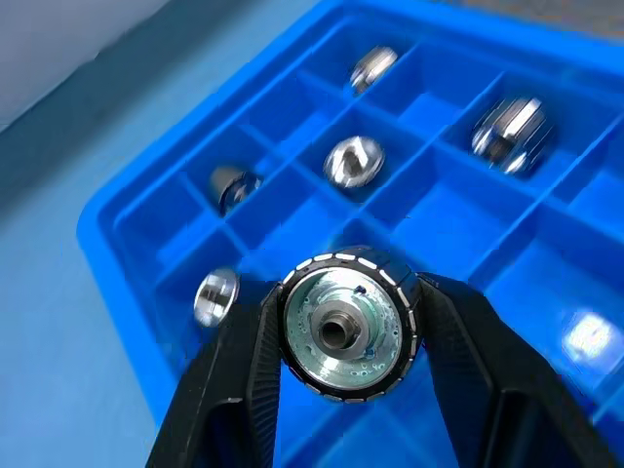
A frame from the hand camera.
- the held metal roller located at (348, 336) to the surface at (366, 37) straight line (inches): 8.7
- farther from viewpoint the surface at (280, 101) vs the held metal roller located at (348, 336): surface at (280, 101)
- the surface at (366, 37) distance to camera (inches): 9.8
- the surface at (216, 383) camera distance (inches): 2.6
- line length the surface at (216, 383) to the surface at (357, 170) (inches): 6.5
